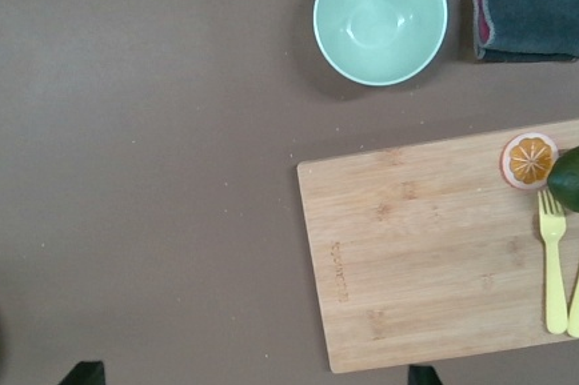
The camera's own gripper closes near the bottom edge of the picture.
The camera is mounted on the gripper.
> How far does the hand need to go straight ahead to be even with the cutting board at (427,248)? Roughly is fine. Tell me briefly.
Approximately 373 mm.
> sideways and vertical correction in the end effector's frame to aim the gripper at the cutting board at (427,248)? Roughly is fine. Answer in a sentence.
Aligning the claw with the cutting board at (427,248) in the gripper's own frame takes 153 mm right and 45 mm down.
